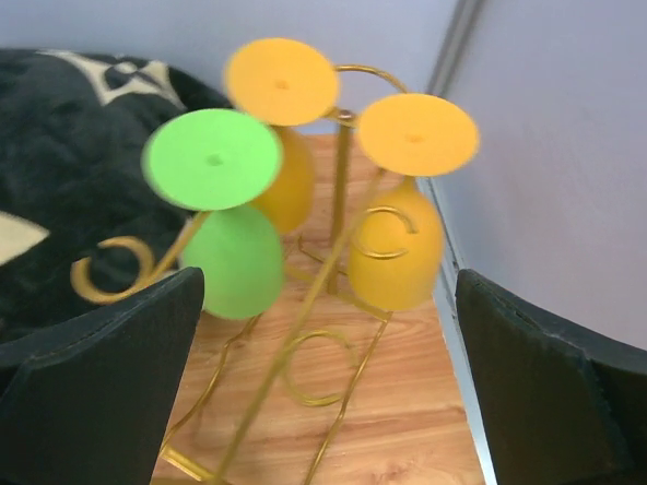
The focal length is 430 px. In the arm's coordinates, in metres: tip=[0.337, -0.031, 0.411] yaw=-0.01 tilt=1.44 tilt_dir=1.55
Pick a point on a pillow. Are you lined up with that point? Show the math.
Pillow: pixel (79, 113)
Going straight down, the gripper lands at: (302, 431)
Error right in the image: about -0.230 m
Error up in the image: about 0.239 m
Image right, in the arm's axes = (cos(yaw), sin(yaw)) = (cos(-0.01), sin(-0.01)) = (1.000, -0.010)
Image up, in the arm's axes = (-sin(yaw), cos(yaw)) = (0.010, 1.000)
Move = error right * image right + error up * image up = -0.230 * (1.000, -0.010) + 0.239 * (0.010, 1.000) = (-0.228, 0.241) m
New position = tip + move = (0.337, -0.031) + (-0.228, 0.241) = (0.109, 0.210) m
Length of the move = sqrt((-0.228)^2 + 0.241^2) = 0.332 m
Lined up (within 0.02 m)? 0.332 >= 0.02, so no
